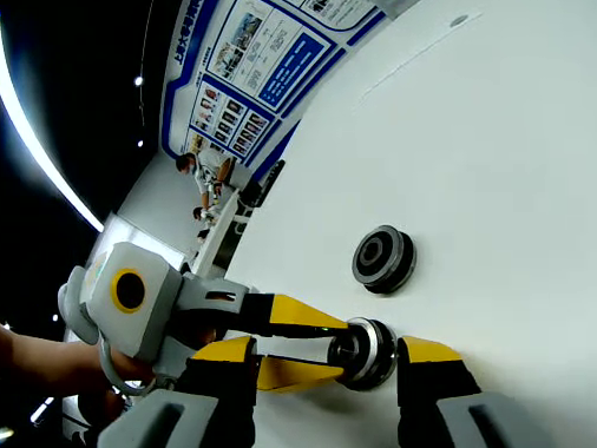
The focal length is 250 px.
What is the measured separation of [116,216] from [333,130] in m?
4.753

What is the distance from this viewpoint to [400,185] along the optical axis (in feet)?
0.628

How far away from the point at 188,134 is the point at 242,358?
420.0cm

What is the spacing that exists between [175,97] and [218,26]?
142.5 cm

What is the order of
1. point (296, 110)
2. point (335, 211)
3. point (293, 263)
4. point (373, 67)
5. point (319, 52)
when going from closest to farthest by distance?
point (335, 211), point (293, 263), point (373, 67), point (319, 52), point (296, 110)

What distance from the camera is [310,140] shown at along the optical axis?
57.9 centimetres

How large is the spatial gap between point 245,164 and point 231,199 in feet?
5.918

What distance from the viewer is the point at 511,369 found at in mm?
59

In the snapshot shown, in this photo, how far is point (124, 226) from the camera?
12.261ft

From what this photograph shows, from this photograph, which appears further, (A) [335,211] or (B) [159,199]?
(B) [159,199]

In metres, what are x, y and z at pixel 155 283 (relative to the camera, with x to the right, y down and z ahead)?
(-0.094, 0.038, 0.140)

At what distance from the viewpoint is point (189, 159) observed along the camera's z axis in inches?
89.33

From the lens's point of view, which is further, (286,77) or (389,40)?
(286,77)

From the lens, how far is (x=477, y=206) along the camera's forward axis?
0.116 m

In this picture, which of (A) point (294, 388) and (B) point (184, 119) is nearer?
(A) point (294, 388)

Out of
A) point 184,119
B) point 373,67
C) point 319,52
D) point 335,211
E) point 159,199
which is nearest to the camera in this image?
point 335,211

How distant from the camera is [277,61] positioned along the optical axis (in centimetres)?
209.3

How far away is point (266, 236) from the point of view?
472mm

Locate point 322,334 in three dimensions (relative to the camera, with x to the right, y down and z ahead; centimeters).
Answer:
(1.3, 6.4, 13.5)

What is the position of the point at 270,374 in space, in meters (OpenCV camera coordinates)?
(-0.017, 0.081, 0.118)

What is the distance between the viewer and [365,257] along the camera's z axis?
0.154 m

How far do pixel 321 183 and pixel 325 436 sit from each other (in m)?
0.310

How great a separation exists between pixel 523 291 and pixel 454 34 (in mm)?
365
